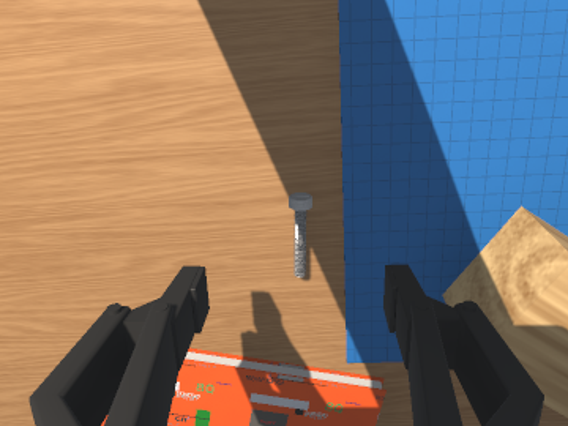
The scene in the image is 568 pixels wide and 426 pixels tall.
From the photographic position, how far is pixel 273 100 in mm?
203

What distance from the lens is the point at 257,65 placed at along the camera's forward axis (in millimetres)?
197

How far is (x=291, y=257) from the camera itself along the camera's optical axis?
0.774ft

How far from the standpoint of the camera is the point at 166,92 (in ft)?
0.673

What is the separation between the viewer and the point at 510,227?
8.36 inches

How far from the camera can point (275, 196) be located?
0.222 metres

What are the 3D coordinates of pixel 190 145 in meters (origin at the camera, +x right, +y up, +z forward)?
(-0.043, 0.032, 0.215)

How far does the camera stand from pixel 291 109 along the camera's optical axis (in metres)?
0.204

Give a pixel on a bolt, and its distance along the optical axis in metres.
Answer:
(300, 229), 0.219 metres

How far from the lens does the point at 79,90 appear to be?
208mm
